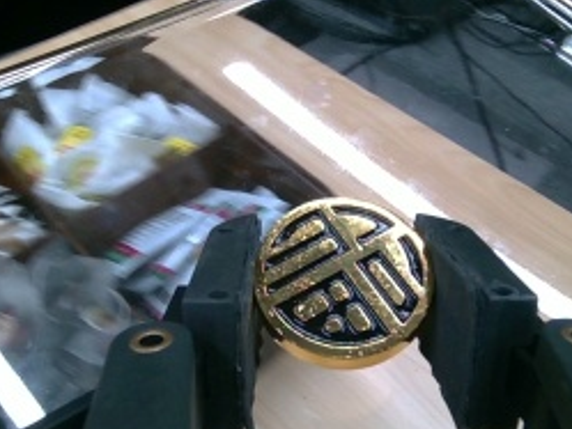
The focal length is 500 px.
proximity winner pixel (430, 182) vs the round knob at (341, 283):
round knob at (341, 283)
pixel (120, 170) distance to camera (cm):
31.8
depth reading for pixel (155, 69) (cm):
37.3
